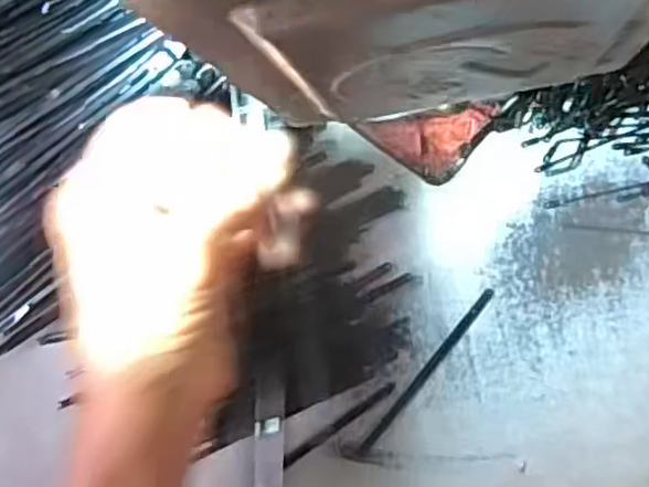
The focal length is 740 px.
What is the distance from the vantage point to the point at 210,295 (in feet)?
0.806

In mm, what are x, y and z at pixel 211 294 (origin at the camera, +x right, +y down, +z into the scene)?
(-37, 17, 247)

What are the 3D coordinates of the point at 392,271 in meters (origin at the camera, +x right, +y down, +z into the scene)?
(0.032, 0.013, 0.352)

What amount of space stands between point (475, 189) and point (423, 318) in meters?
0.066

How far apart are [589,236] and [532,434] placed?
9.6 centimetres

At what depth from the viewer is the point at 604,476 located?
342 millimetres

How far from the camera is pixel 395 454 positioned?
1.165 feet

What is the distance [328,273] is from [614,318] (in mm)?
134

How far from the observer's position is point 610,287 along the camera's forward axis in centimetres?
34.1

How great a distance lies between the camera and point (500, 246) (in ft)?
1.139

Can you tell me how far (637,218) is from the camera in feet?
1.111

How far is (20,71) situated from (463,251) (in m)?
0.220

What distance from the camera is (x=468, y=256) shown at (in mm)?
349

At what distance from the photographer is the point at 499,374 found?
349mm

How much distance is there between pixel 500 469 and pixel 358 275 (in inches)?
4.43

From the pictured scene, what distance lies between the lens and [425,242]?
1.151ft

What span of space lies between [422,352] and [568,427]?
0.076 metres

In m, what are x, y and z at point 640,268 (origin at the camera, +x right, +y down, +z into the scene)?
(0.145, 0.012, 0.339)
